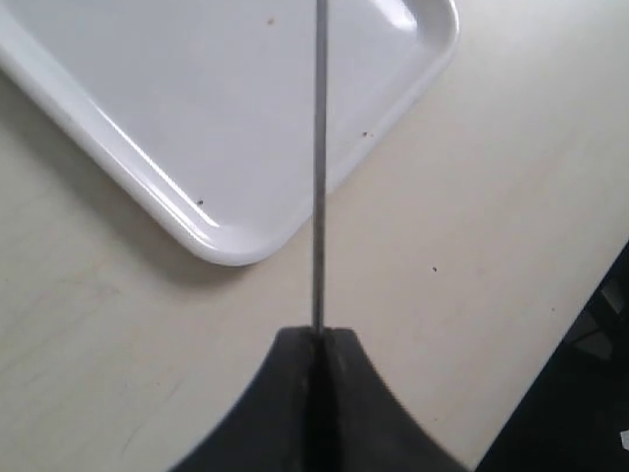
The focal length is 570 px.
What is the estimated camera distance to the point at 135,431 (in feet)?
0.76

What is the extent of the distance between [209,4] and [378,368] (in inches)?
7.39

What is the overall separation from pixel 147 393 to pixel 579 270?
0.25 m

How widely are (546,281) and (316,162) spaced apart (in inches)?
6.12

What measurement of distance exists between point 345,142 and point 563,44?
6.67 inches

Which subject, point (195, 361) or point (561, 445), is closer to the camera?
point (195, 361)

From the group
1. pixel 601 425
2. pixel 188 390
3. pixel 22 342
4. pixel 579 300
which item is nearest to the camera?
pixel 22 342

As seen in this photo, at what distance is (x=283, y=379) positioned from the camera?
93 millimetres

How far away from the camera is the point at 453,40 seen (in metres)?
0.30

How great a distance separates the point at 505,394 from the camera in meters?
0.31

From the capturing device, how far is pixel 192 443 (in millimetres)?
241

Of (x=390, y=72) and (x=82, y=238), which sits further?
(x=390, y=72)

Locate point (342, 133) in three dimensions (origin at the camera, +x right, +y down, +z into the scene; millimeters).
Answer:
(14, -50, 279)

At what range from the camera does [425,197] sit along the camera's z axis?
0.981ft

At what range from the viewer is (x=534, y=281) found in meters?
0.33

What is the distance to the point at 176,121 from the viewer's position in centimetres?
24.6

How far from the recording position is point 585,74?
13.95 inches

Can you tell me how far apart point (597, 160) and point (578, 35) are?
7.9cm

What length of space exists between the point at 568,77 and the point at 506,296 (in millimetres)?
142

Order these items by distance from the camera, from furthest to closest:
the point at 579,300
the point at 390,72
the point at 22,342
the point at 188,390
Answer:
the point at 579,300 > the point at 390,72 > the point at 188,390 > the point at 22,342

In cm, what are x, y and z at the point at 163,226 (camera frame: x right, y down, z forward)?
(-6.2, -0.4, 23.6)

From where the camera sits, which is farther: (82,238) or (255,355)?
(255,355)

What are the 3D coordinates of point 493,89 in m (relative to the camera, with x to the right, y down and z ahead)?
(0.102, -0.083, 0.323)
